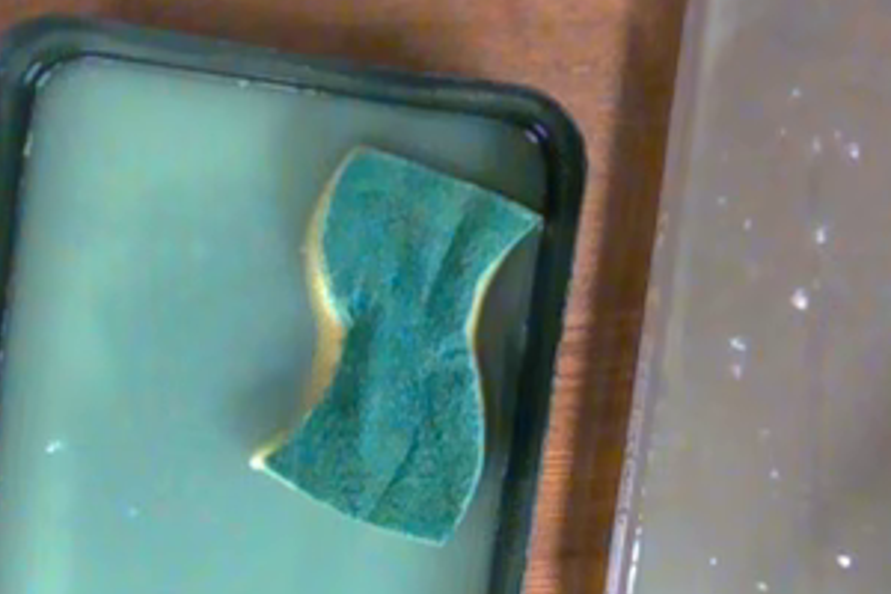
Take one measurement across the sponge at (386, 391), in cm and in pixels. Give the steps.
True size ~ 11.6 cm
Endpoints: (357, 516), (439, 173)
Apparent size = sqrt((439 - 357)**2 + (516 - 173)**2) = 353 px
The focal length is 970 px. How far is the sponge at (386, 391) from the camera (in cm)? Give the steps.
Depth = focal length * true size / apparent size = 970 * 11.6 / 353 = 31.9 cm
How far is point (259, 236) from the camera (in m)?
0.327
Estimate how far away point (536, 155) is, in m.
0.325
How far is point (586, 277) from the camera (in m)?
0.347
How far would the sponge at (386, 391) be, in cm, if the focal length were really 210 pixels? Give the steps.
Depth = focal length * true size / apparent size = 210 * 11.6 / 353 = 6.9 cm
